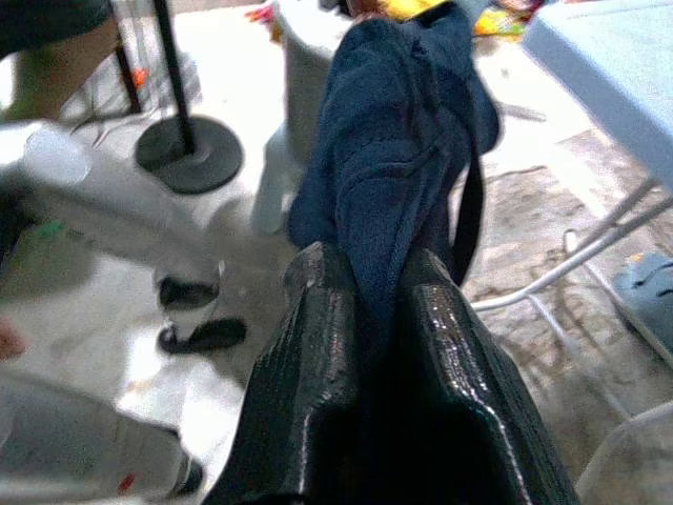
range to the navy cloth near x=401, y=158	10.0 cm
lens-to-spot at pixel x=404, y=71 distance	11.6 cm
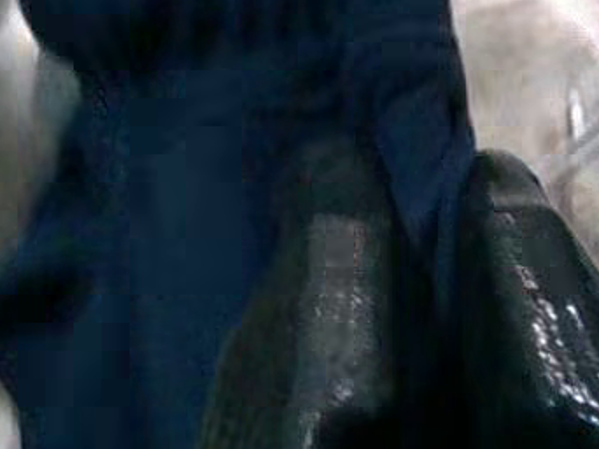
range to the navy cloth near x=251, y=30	10.6 cm
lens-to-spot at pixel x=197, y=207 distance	10.3 cm
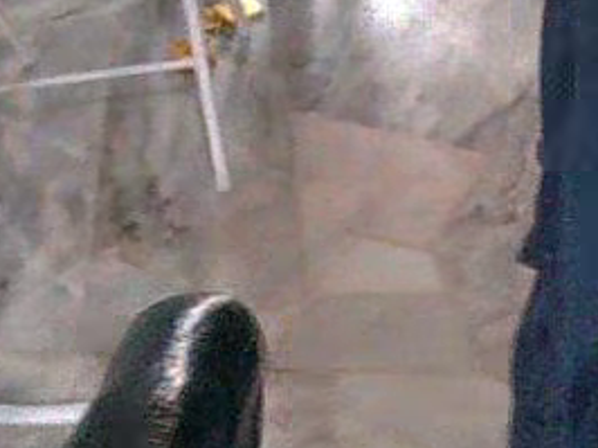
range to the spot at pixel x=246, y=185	133.8 cm
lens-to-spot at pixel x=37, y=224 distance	135.8 cm
